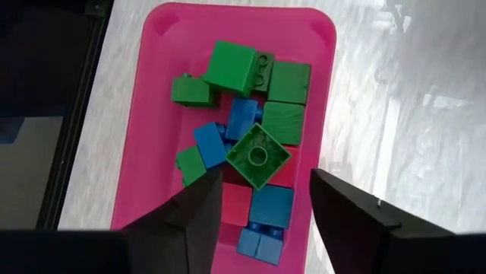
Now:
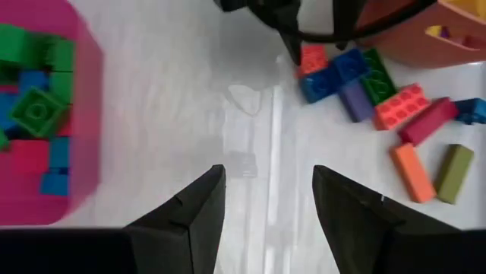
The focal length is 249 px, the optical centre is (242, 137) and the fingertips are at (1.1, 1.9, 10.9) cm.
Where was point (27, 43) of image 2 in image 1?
[252, 67]
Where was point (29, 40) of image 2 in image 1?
[254, 63]
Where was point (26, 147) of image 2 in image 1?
[230, 191]
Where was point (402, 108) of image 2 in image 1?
out of view
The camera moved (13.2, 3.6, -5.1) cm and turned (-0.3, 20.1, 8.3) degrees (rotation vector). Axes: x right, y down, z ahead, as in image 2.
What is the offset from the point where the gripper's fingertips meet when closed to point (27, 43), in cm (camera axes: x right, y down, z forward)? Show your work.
Match in image 1: (252, 67)
Lens distortion: small
Corrected for the turn = (252, 67) rotated by (0.3, -20.1, -8.3) degrees = (151, 67)
Disparity in x = 151 - 27 = 124 px
Pixels from centre = 151 - 242 = -91 px
Depth = (focal length × move right - pixels from centre × move ahead) / disparity = (249 × 13.2 - (-91) × (-5.1)) / 124 = (3286.8 - 464.1) / 124 = 2822.7 / 124 = 22.8 cm
Right of the camera ≈ -19.9 cm
Down from the camera ≈ -8.7 cm
Offset = (right, down, depth) - fingertips = (-19.9, -8.7, 22.8) - (1.1, 1.9, 10.9) = (-21.0, -10.6, 11.9) cm
Between the fingers? no
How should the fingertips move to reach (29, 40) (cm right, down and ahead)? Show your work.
Match in image 1: (254, 63)
Lens distortion: small
Corrected for the turn = (254, 63) rotated by (0.3, -20.1, -8.3) degrees = (153, 63)
Disparity in x = 153 - 29 = 124 px
Pixels from centre = 153 - 242 = -89 px
Depth = (focal length × move right - pixels from centre × move ahead) / disparity = (249 × 13.2 - (-89) × (-5.1)) / 124 = (3286.8 - 453.9) / 124 = 2832.9 / 124 = 22.8 cm
Right of the camera ≈ -19.7 cm
Down from the camera ≈ -9.0 cm
Offset = (right, down, depth) - fingertips = (-19.7, -9.0, 22.8) - (1.1, 1.9, 10.9) = (-20.8, -10.9, 11.9) cm
Between the fingers? no
